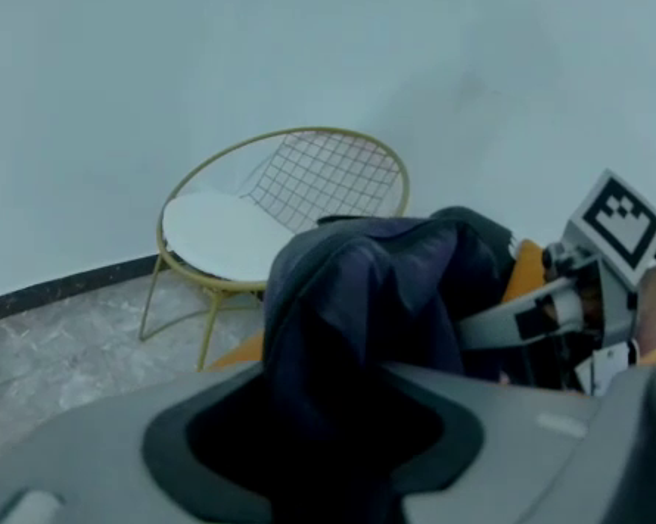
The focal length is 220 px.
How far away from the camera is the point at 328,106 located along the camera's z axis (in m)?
0.58

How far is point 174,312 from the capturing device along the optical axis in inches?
29.49

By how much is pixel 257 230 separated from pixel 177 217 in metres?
0.18

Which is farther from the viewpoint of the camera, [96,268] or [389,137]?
[96,268]

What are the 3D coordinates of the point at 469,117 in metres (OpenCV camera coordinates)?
(0.347, -0.339, 0.435)

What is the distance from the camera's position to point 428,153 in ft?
1.65

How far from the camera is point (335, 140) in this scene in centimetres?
58.9

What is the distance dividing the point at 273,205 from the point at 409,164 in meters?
0.39

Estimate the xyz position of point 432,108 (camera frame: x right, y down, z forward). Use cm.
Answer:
(26.9, -37.6, 46.6)

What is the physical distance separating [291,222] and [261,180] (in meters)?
0.19

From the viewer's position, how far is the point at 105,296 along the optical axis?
64.3 cm

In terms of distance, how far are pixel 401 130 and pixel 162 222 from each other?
0.60m

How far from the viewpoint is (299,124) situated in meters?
0.63

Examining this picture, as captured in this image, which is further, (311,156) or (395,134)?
(311,156)

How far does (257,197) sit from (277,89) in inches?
15.64

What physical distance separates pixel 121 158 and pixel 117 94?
0.713 feet

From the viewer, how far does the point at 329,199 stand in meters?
0.59

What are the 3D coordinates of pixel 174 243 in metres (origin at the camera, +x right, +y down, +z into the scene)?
(-0.265, -0.031, 0.332)

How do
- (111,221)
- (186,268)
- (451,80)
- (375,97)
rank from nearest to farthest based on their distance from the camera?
(186,268) → (451,80) → (375,97) → (111,221)

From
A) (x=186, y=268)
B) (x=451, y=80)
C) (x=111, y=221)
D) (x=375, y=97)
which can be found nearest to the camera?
(x=186, y=268)

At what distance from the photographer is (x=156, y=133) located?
1.911 feet

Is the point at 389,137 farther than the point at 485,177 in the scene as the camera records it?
Yes

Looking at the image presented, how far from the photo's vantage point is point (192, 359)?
0.63 meters
